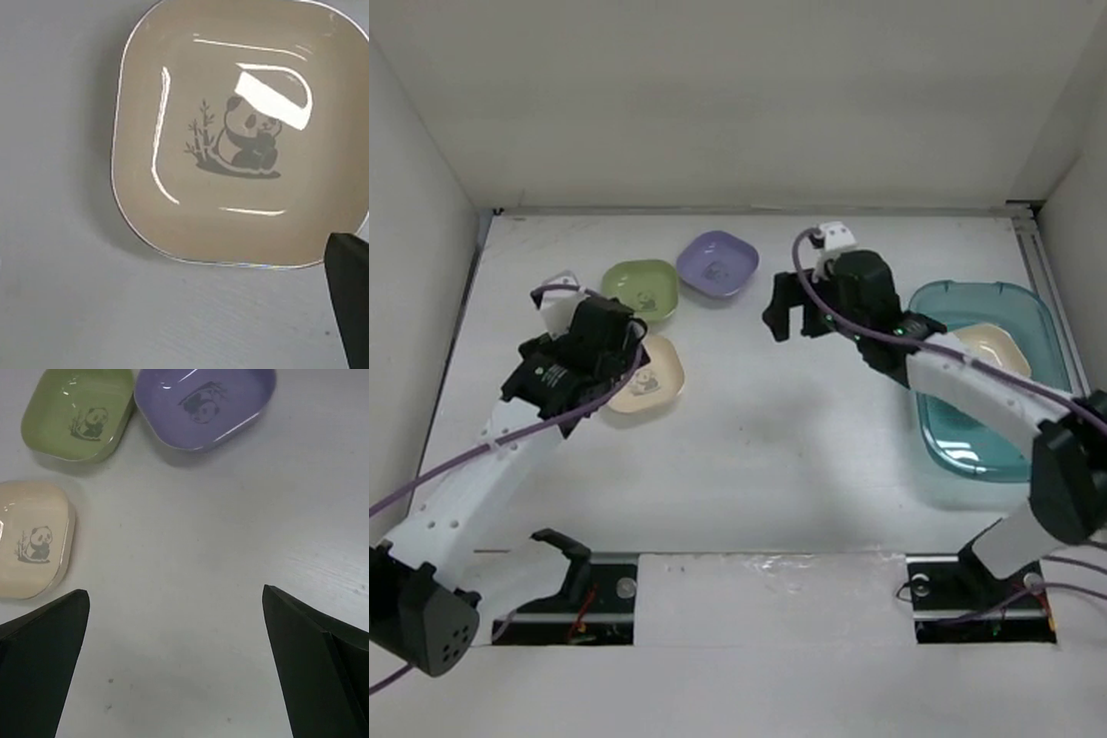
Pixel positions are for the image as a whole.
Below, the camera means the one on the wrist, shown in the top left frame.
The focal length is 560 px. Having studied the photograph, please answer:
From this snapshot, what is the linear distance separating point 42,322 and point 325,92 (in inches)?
8.27

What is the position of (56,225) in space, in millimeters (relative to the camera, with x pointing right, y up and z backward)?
(-71, -23, -311)

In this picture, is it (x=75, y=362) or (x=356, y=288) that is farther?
(x=75, y=362)

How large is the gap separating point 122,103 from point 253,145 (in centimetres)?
7.9

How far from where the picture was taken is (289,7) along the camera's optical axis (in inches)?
12.22

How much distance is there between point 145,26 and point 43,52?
0.194ft

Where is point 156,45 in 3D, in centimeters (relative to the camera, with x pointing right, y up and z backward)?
(-1.6, 7.9, -31.6)

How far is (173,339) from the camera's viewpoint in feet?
1.05

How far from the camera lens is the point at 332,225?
1.071ft

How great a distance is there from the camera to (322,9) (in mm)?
306

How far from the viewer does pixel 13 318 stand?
309 millimetres

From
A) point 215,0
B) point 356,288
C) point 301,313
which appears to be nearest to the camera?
point 356,288

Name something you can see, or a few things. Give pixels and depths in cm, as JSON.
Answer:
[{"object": "cream plate", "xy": [249, 146], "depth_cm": 32.5}]

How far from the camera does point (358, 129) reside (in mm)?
321

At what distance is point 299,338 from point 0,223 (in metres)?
0.18

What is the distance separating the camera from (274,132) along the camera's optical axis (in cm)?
32.7

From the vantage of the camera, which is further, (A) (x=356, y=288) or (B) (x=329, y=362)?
(B) (x=329, y=362)

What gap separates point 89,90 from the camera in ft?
1.03
